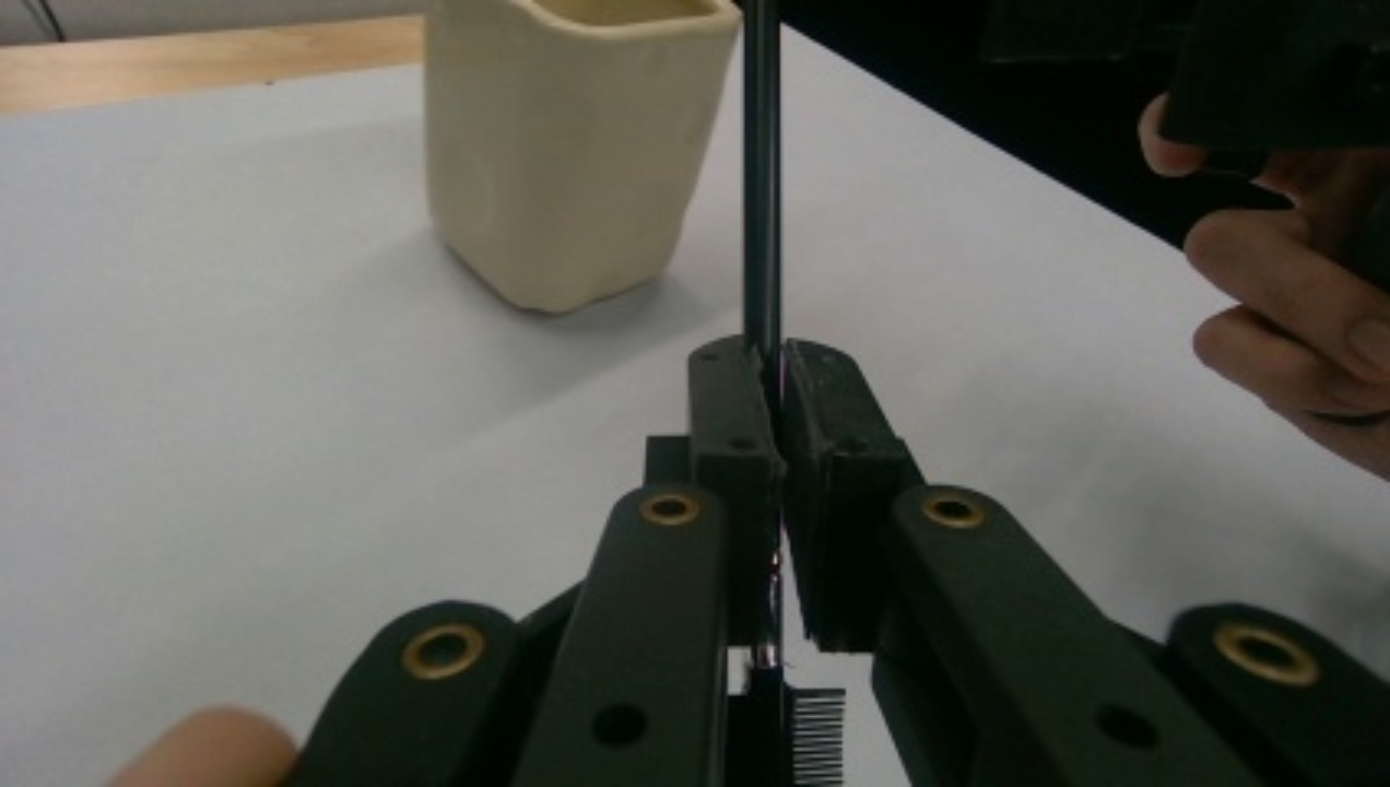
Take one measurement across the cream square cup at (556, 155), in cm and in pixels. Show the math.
Physical span ≈ 9.8 cm
Edge pixels: (427, 155), (703, 155)
Span in pixels = 703 - 427 = 276 px
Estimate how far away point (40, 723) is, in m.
0.15
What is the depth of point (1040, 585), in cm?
6.2
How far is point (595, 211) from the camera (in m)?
0.24
